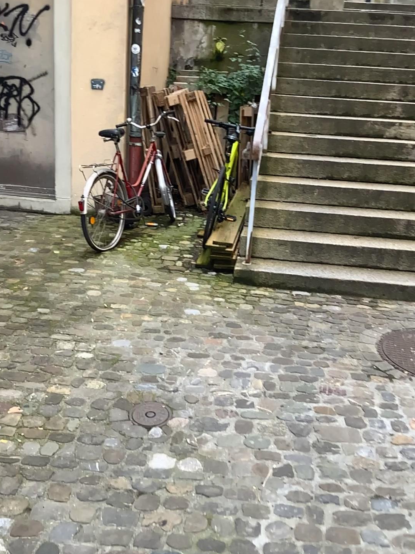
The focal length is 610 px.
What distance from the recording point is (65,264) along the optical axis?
455cm

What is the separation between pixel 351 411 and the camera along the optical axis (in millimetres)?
2833

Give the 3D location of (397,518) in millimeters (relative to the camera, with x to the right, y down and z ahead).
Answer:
(665, 844, 2175)

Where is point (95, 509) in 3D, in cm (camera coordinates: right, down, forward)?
(-39, 81, 218)

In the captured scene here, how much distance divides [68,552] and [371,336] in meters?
2.26

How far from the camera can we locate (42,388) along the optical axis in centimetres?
291

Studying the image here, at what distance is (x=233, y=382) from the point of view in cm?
303

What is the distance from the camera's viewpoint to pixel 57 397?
9.32ft

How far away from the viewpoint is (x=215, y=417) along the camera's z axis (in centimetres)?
275

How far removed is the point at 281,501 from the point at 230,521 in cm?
22

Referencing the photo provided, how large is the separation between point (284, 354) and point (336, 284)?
119cm

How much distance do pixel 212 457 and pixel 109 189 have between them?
9.49ft

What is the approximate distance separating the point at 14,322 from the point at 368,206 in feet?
9.48

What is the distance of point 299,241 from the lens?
15.3 ft

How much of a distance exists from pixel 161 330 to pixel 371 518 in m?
1.70

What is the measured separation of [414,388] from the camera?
10.1ft

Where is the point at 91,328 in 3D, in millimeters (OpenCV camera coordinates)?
(-665, 293, 3550)

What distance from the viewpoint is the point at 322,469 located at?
242 cm
